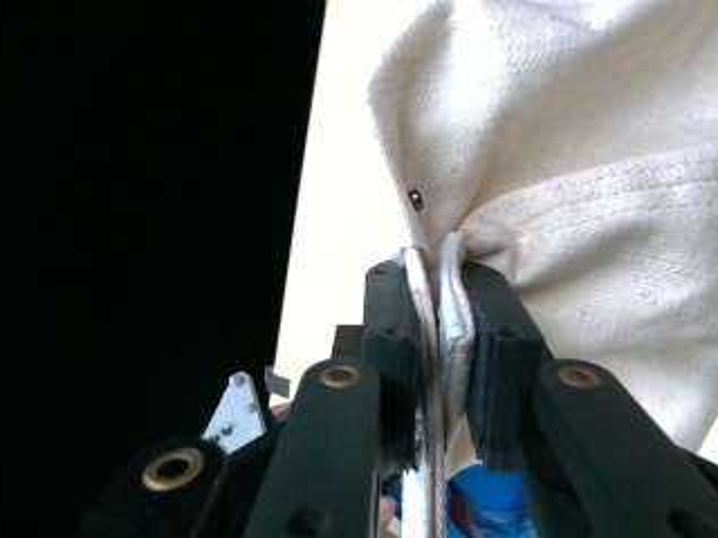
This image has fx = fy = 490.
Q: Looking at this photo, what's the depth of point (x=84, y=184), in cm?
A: 102.3 centimeters
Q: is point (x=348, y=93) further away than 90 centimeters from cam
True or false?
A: false
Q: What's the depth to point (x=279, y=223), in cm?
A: 136.2 centimeters
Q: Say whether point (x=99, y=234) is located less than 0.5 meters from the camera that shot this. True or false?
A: false
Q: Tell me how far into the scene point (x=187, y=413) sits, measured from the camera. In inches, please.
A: 50.8 inches
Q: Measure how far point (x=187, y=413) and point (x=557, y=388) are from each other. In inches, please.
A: 53.5 inches
